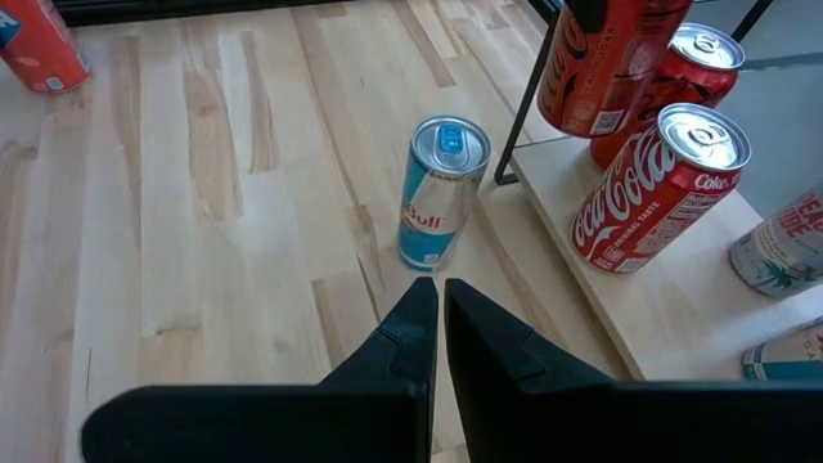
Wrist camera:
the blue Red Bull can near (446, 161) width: 4.8 centimeters
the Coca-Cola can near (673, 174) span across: 6.3 centimeters
